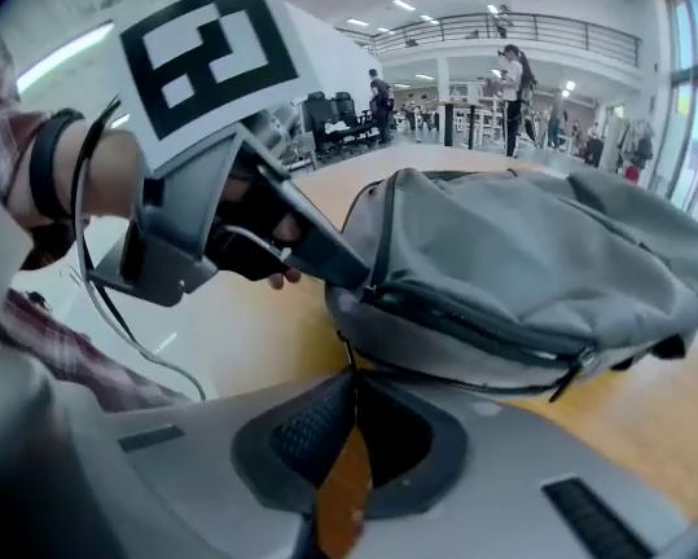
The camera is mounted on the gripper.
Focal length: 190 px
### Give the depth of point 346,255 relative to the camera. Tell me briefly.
Close to 0.13 m.

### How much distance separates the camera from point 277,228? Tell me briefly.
Approximately 0.10 m.

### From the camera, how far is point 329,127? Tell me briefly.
Estimated at 2.50 m.

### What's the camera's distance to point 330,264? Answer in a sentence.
It's about 0.13 m away.

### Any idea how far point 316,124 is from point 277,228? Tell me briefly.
Straight line: 3.50 m.

